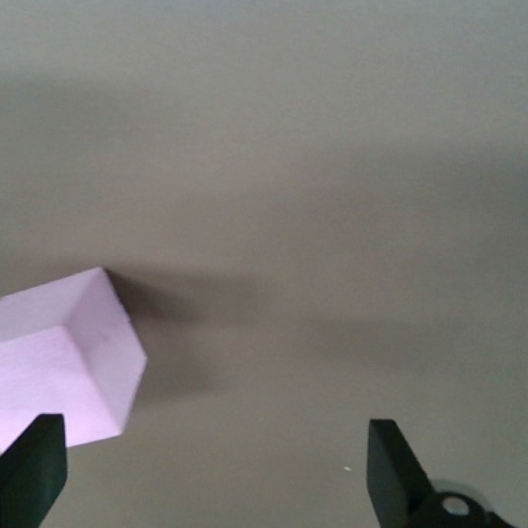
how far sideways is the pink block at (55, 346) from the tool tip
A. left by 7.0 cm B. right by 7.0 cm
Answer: A
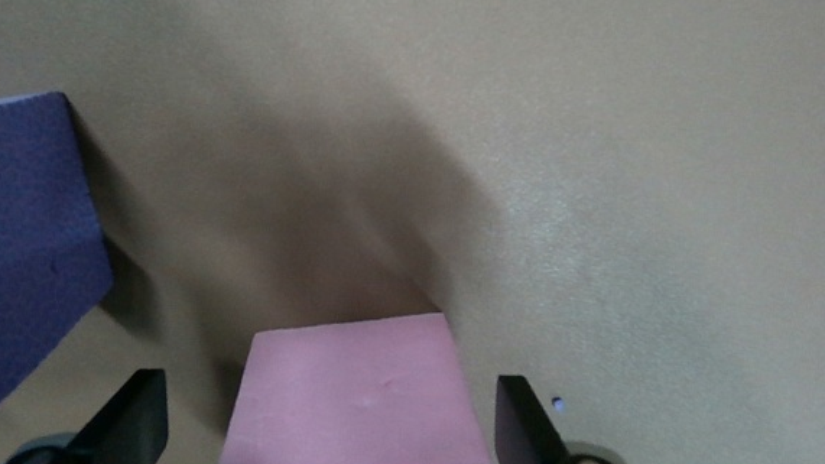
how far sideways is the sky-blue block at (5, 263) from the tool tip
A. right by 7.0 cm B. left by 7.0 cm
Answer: B
